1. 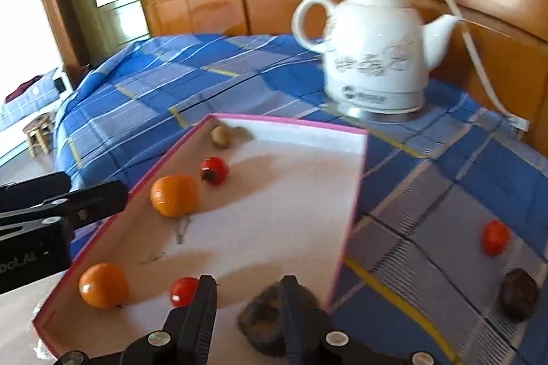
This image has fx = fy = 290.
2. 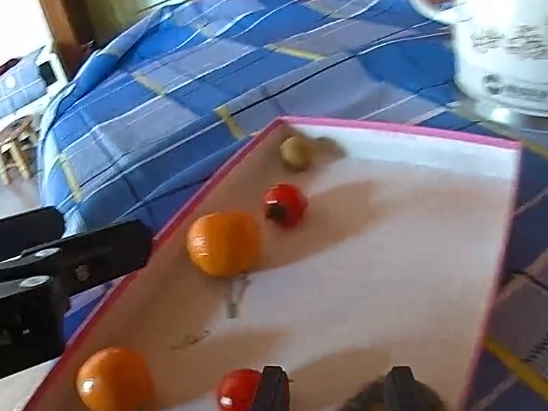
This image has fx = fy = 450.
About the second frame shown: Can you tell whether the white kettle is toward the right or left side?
right
